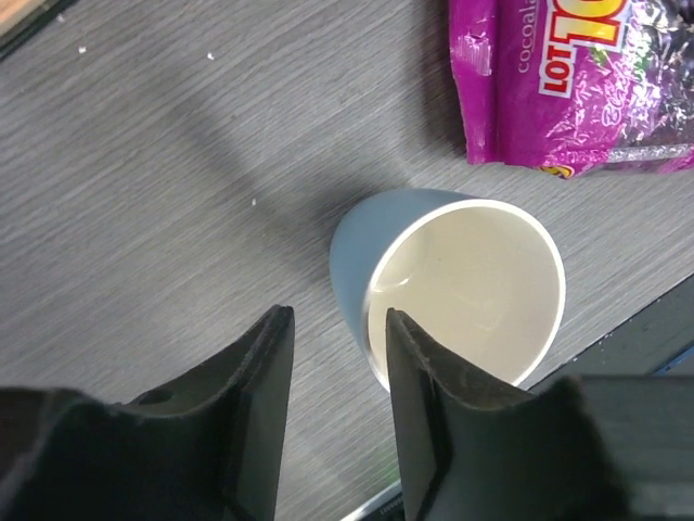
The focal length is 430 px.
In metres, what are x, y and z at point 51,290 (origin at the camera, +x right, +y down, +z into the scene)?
(-0.151, 0.014, 0.215)

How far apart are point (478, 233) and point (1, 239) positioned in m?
0.23

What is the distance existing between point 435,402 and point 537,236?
0.10 metres

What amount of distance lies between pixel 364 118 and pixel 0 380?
0.24m

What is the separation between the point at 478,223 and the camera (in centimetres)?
18.3

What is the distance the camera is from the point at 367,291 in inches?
5.56

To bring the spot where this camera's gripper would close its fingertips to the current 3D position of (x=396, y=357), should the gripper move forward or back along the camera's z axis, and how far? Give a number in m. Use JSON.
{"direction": "back", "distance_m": 0.034}

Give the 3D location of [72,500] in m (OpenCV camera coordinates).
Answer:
(-0.022, 0.019, 0.034)

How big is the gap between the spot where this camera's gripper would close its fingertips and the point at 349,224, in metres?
0.07

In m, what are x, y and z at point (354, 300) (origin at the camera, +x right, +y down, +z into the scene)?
(0.002, 0.014, 0.156)

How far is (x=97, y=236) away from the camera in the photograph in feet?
0.70

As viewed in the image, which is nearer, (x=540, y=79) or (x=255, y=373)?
(x=255, y=373)

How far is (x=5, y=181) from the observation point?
0.649 ft

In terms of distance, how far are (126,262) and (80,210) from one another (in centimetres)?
3.3

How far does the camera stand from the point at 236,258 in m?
0.23

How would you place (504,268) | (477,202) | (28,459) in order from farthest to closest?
(504,268) > (477,202) > (28,459)

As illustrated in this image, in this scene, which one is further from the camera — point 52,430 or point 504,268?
point 504,268

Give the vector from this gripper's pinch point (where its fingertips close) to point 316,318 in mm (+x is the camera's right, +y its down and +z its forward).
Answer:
(-16, 15, 104)

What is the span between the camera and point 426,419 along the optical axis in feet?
0.25

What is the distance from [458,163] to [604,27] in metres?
0.09

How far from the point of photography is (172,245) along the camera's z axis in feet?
0.73

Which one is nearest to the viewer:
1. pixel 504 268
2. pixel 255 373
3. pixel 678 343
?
pixel 255 373

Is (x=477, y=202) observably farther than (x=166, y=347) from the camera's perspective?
No

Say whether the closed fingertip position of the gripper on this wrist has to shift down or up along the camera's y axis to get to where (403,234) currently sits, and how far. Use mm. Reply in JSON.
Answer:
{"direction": "up", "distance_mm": 27}

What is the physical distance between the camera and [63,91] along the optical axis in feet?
0.64

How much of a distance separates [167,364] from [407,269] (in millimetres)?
148

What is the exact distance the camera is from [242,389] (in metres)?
0.08
